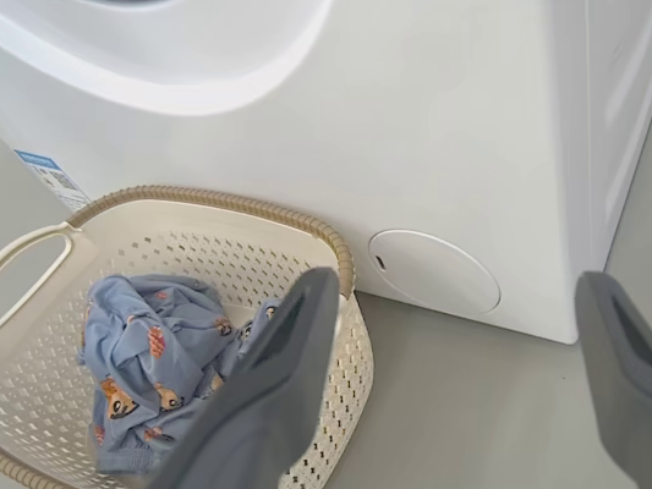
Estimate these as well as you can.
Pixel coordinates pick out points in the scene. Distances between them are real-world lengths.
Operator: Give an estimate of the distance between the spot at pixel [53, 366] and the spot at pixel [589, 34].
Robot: ~49.1 cm.
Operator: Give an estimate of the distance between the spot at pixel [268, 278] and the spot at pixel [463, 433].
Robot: ~20.8 cm.
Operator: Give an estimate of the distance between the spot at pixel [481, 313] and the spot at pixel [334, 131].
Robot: ~19.0 cm.
